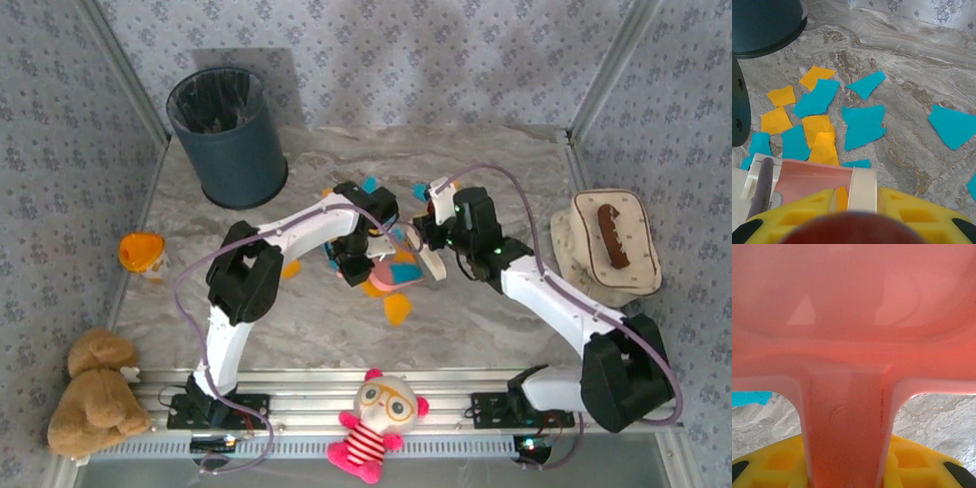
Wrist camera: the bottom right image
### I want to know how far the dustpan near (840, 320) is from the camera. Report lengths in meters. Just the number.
0.079

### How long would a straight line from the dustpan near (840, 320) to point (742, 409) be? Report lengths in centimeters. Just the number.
10.3

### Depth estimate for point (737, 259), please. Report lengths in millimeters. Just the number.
71

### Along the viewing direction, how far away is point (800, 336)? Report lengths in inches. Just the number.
3.1

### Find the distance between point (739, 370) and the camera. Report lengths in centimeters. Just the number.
5.6

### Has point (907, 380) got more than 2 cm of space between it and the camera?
yes

